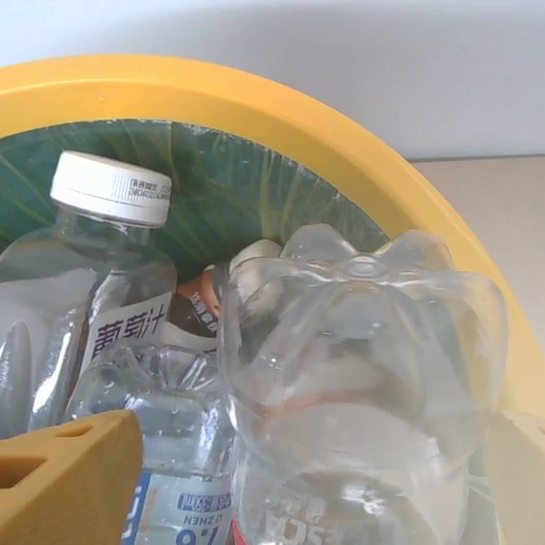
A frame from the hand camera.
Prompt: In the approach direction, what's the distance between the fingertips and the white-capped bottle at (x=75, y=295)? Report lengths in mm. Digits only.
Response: 58

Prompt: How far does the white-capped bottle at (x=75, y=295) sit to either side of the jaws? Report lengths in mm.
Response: left by 79

